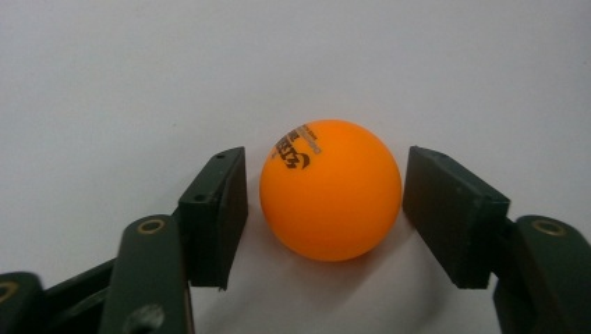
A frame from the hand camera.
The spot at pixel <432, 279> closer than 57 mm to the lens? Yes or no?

no

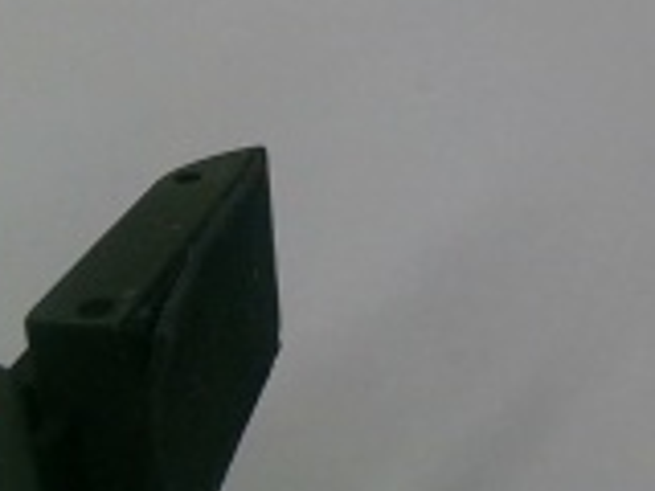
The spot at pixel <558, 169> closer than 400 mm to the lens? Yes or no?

yes

